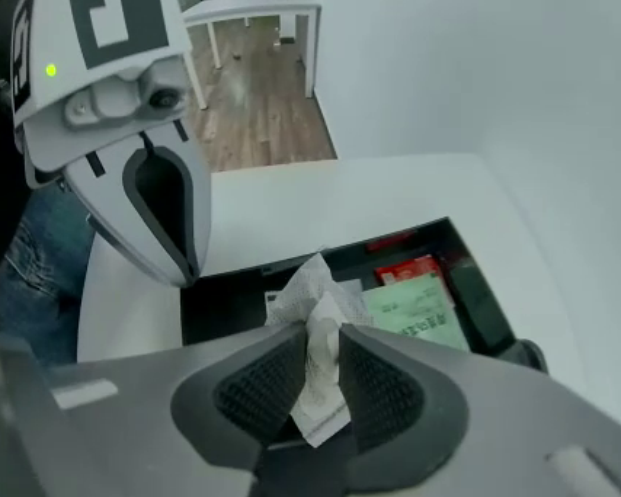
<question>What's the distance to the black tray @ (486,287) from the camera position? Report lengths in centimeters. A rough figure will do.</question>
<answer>15</answer>
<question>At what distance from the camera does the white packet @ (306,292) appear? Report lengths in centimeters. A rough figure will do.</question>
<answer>12</answer>
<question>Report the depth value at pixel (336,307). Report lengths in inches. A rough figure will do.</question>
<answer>5</answer>
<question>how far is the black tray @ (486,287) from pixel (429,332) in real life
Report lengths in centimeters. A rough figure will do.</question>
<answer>7</answer>
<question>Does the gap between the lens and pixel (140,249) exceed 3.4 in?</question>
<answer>Yes.</answer>
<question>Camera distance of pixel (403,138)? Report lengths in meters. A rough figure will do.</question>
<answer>0.54</answer>
